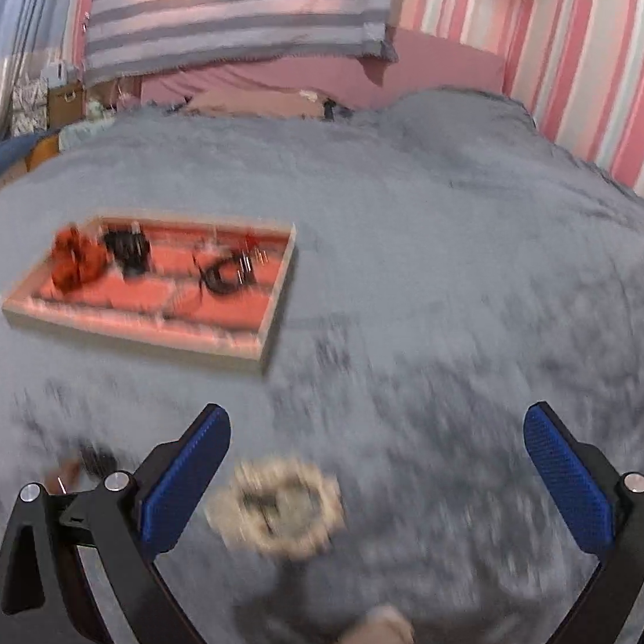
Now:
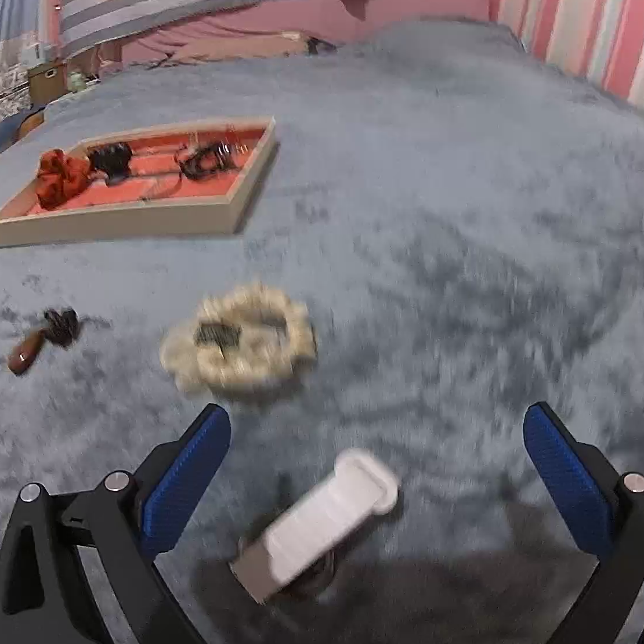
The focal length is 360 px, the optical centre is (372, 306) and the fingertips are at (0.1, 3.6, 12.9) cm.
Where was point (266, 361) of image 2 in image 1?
[306, 535]
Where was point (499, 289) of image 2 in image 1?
[501, 448]
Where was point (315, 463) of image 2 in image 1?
[343, 606]
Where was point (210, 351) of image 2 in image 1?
[255, 519]
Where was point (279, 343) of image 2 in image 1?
[314, 513]
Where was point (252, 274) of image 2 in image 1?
[282, 432]
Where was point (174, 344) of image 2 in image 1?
[217, 501]
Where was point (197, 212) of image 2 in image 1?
[223, 351]
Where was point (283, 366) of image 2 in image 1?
[322, 542]
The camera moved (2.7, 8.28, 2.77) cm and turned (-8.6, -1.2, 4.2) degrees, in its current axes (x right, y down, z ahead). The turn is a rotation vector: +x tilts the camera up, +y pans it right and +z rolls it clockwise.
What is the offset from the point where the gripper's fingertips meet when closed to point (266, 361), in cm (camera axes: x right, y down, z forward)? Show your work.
Match in image 1: (306, 535)
Lens distortion: too large to triangulate
Depth by eye ≈ 16.9 cm
Right of the camera ≈ -5.2 cm
Down from the camera ≈ 2.7 cm
From the fingertips = (right, down, depth) - fingertips = (-5.2, 2.7, 16.9) - (0.1, 3.6, 12.9) = (-5.3, -0.9, 4.0) cm
Would closing now pinch that exact spot? no
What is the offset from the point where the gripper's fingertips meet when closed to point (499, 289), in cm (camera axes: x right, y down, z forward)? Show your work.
Match in image 1: (501, 448)
Lens distortion: too large to triangulate
Depth by eye ≈ 25.9 cm
Right of the camera ≈ 9.6 cm
Down from the camera ≈ -1.3 cm
From the fingertips = (right, down, depth) - fingertips = (9.6, -1.3, 25.9) - (0.1, 3.6, 12.9) = (9.5, -4.9, 13.0) cm
Would closing now pinch that exact spot? no
